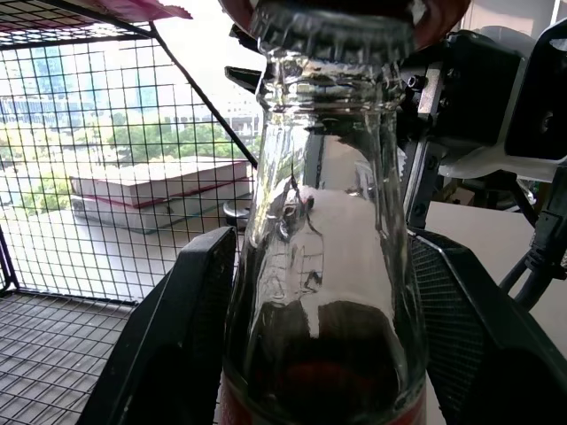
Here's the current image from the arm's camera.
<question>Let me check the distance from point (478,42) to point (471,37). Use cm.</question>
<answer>0.3 cm.</answer>
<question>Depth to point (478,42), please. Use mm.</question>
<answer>126 mm.</answer>
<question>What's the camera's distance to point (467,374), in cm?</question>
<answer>6.1 cm.</answer>
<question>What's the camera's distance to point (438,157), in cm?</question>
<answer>14.3 cm.</answer>
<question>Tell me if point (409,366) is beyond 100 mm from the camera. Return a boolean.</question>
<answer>False</answer>
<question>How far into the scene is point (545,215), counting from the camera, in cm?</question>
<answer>15.2 cm.</answer>
